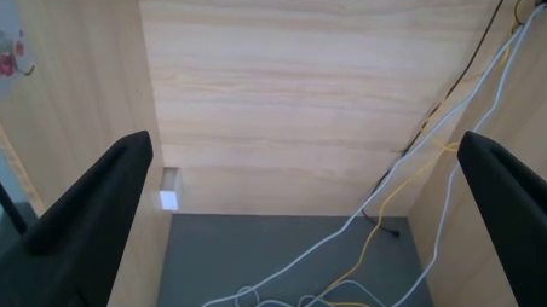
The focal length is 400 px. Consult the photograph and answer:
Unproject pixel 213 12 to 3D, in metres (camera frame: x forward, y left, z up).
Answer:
(0.746, 0.106, 0.249)

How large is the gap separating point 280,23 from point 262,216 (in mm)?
571

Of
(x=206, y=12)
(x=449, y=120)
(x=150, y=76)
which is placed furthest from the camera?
(x=449, y=120)

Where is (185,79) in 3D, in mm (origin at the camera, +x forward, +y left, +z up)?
(837, 175, 146)

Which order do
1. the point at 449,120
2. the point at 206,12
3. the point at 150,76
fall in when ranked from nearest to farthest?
the point at 206,12 → the point at 150,76 → the point at 449,120

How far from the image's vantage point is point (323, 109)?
916 millimetres

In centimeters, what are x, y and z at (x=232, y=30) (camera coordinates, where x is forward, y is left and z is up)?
(77.3, 7.4, 22.5)

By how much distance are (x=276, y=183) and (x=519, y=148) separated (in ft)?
1.80

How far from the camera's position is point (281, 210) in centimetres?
115.0

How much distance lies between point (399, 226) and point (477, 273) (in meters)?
0.30

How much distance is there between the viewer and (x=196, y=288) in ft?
3.29

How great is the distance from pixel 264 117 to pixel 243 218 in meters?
0.35

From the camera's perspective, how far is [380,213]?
118.2cm

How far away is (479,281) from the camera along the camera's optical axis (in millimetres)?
875

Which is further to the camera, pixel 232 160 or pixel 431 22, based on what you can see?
pixel 232 160

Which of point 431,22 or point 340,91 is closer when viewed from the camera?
point 431,22

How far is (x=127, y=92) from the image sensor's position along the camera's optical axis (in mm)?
661

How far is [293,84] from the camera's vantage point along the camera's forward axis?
0.86 metres

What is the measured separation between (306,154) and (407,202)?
1.163ft

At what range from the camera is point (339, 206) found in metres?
1.16

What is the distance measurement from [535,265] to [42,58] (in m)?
0.40

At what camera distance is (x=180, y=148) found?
0.96 m

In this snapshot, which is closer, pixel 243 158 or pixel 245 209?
pixel 243 158
